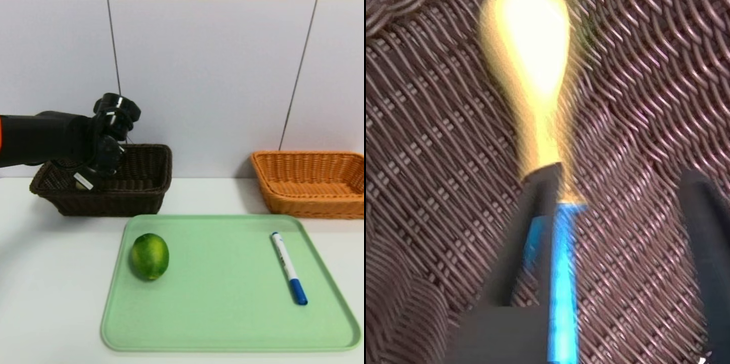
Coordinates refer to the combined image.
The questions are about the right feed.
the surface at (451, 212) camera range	197mm
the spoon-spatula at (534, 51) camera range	204mm
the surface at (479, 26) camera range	213mm
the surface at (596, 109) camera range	234mm
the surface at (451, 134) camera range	201mm
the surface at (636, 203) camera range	237mm
